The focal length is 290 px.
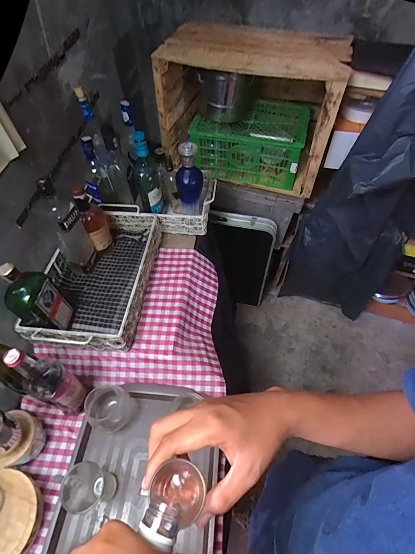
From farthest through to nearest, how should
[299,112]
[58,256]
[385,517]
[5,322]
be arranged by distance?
[299,112], [58,256], [5,322], [385,517]

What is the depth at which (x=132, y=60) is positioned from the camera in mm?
1263

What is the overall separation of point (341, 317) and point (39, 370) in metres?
1.439

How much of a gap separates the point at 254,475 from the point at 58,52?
1.008m

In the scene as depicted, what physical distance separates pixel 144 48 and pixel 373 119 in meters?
1.000

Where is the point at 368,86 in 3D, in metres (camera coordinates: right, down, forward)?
(0.452, -0.532, 0.818)

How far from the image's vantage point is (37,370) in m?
0.523

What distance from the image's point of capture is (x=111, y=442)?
0.636 meters

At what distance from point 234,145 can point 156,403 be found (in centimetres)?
87.1

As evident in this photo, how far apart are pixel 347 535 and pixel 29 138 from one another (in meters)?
0.863

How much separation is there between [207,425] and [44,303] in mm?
516

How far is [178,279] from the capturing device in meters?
0.812

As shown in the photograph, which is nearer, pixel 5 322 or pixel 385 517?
pixel 385 517

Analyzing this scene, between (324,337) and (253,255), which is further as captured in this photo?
(324,337)

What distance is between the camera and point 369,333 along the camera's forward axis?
1497 millimetres

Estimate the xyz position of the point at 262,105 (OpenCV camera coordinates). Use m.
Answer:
(0.221, -0.685, 1.167)

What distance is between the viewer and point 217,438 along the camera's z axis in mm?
260

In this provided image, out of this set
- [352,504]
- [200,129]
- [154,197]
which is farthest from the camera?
[200,129]

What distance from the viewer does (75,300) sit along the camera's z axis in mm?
781

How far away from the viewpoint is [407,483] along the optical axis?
238mm

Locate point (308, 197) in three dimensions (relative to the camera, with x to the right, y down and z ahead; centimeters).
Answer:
(37.8, -29.6, 109.0)

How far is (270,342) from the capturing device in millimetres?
1478
